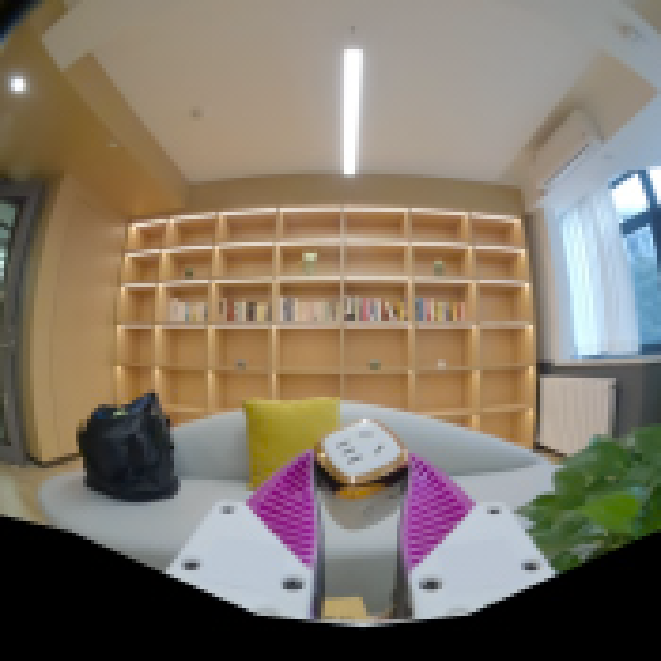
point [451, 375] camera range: 2.7 m
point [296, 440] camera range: 1.2 m
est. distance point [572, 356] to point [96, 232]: 4.3 m
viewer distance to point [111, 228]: 2.4 m
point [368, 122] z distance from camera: 2.0 m
